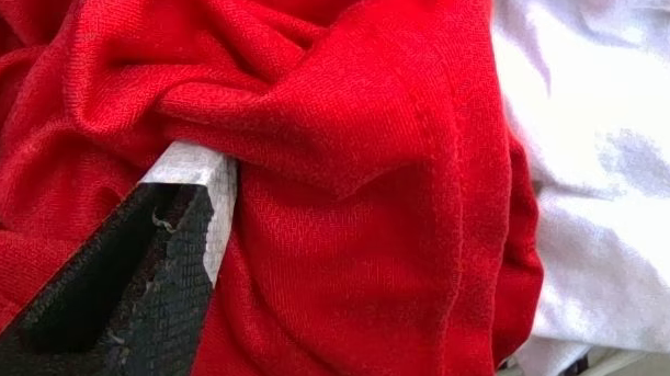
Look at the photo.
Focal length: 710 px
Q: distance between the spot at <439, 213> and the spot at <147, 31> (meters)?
Around 0.062 meters, point to point.

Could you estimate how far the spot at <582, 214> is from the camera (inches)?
It's about 6.4 inches away.

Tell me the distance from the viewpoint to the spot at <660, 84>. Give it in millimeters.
Around 148 millimeters.

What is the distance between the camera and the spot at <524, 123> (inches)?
Around 6.1 inches.

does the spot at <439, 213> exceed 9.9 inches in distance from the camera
Nope

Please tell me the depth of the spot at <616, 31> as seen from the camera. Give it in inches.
Roughly 5.8 inches from the viewpoint.

